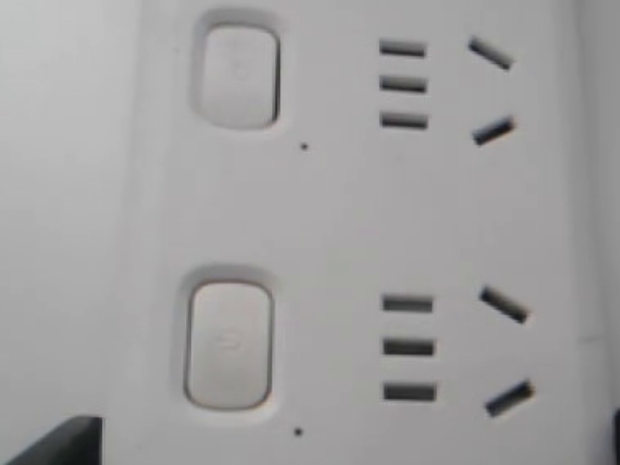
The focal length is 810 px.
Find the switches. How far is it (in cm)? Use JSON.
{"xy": [231, 343], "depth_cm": 10.8}
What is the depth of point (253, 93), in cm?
11.9
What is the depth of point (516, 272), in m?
0.12
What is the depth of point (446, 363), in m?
0.11
